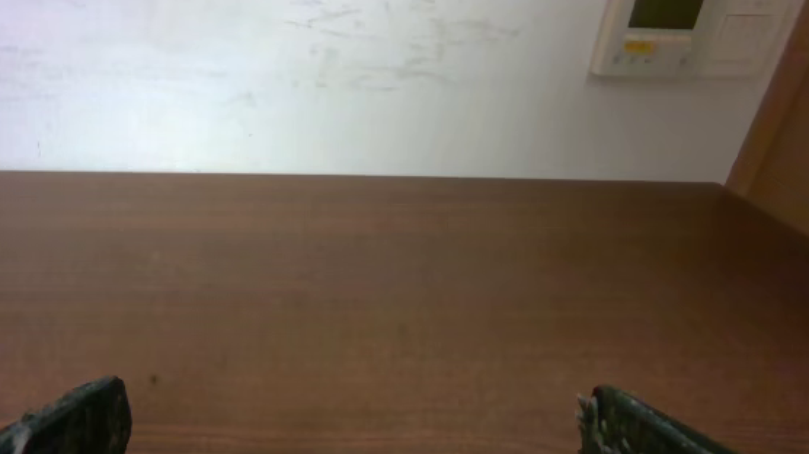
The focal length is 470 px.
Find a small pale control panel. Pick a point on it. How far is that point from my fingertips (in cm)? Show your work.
Where the fingertips would meet: at (360, 405), depth ≈ 9.5 cm
Small pale control panel: at (668, 24), depth ≈ 54.2 cm
Ahead = object depth - fingertip depth = 54.2 - 9.5 = 44.7 cm
Right of the fingertips ≈ 35.7 cm
Down from the fingertips ≈ -27.6 cm
Straight-line distance = sqrt(ahead^2 + right^2 + down^2) = sqrt(44.7^2 + 35.7^2 + (-27.6)^2) = 63.5 cm
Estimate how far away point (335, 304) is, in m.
0.392
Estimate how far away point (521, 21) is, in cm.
54.4
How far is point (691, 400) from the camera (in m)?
0.318
